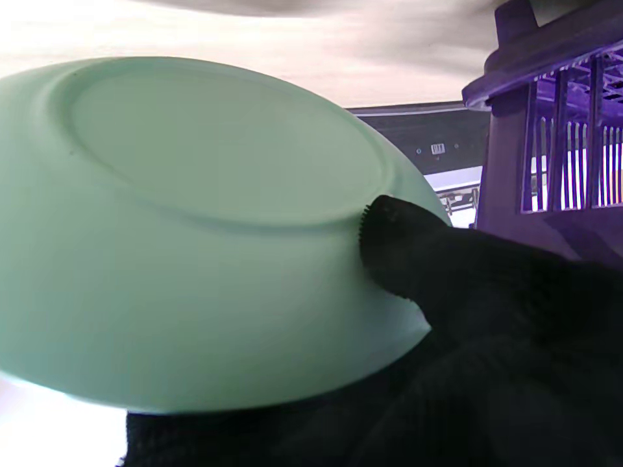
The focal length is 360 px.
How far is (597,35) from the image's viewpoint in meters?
0.179

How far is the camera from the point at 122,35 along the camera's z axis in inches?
9.13

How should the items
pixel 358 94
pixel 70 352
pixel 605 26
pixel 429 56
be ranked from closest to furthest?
pixel 70 352 → pixel 605 26 → pixel 429 56 → pixel 358 94

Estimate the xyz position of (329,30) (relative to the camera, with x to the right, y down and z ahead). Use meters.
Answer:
(0.014, -0.147, 0.254)

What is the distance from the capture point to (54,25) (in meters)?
0.214

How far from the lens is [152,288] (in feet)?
0.252

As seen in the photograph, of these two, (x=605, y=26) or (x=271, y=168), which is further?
(x=605, y=26)

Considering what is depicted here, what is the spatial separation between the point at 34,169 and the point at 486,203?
247 mm

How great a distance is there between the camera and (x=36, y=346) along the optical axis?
0.067 m

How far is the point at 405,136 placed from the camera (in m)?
0.547

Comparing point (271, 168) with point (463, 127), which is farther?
point (463, 127)

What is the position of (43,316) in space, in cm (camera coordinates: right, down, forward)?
(-4.9, 1.5, 7.0)

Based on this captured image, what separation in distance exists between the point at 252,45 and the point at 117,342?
0.817 feet

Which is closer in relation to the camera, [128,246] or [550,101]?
[128,246]

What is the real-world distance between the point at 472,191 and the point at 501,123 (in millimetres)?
396

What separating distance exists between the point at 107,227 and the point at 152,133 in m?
0.038

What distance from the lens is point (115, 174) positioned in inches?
3.60

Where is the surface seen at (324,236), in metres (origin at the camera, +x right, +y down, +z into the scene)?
(0.004, 0.001, 0.098)

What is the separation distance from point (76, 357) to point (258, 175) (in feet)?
0.208

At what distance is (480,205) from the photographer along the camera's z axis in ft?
0.826

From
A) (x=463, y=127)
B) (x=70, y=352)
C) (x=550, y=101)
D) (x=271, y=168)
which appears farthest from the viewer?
(x=463, y=127)

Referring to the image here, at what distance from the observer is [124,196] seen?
0.088 metres

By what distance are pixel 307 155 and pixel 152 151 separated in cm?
4.8
